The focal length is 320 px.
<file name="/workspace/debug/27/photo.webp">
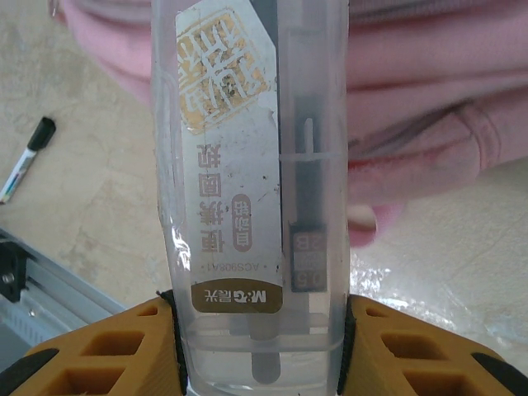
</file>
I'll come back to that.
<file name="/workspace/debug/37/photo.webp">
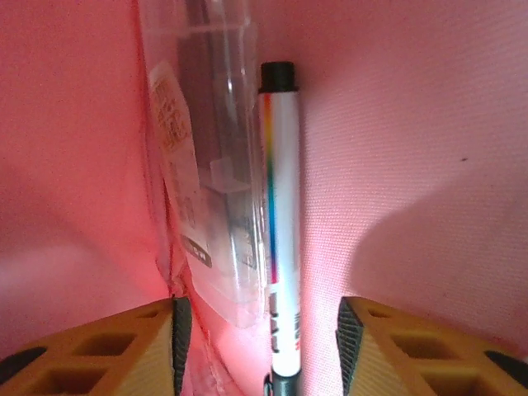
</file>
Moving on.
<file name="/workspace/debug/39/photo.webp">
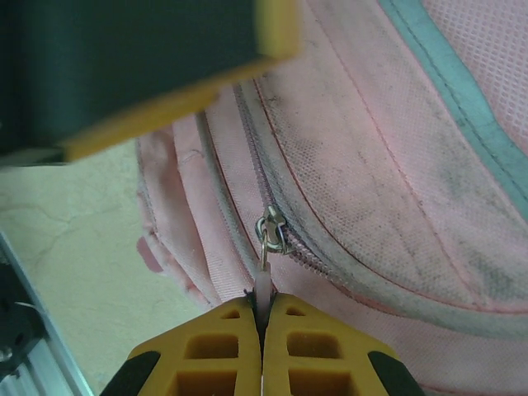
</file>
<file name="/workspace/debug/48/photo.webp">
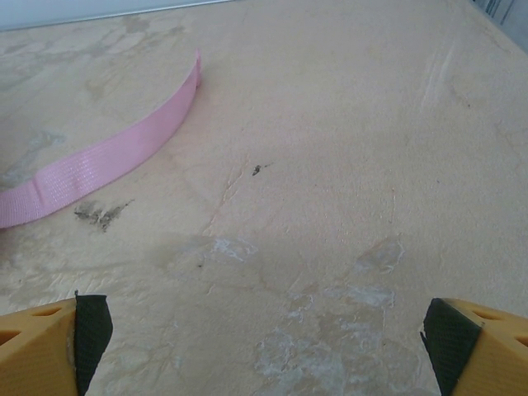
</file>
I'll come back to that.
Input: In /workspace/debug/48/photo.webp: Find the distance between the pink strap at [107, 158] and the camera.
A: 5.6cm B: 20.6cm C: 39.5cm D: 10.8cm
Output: B
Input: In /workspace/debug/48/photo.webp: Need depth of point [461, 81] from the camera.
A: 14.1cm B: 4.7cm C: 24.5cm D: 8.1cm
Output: C
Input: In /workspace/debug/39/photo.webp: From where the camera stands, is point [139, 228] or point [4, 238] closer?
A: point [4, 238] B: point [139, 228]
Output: B
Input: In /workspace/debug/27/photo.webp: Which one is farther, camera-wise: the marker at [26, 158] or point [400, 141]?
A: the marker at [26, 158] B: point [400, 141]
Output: A
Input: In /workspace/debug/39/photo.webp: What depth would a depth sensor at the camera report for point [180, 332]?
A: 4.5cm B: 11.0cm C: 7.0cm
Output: C
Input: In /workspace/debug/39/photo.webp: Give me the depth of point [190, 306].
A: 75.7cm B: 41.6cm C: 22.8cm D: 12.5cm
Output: C
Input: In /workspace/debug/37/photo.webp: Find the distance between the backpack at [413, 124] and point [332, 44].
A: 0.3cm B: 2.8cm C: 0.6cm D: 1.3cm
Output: B
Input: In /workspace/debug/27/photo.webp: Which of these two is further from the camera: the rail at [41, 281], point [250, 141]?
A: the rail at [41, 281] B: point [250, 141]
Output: A
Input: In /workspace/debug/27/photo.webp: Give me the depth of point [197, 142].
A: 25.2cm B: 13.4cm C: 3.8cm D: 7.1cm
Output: D
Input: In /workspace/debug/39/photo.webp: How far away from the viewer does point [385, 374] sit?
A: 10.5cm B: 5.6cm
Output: B
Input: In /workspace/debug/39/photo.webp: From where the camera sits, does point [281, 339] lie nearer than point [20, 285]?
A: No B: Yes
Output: B
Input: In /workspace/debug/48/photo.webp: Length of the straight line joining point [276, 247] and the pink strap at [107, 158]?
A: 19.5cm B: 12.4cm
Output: B
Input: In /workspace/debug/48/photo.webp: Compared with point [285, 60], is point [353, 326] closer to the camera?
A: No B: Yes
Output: B
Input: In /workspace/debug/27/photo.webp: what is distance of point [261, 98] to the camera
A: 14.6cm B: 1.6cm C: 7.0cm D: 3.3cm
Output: C
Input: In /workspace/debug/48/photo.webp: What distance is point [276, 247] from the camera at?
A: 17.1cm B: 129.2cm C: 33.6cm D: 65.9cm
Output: A
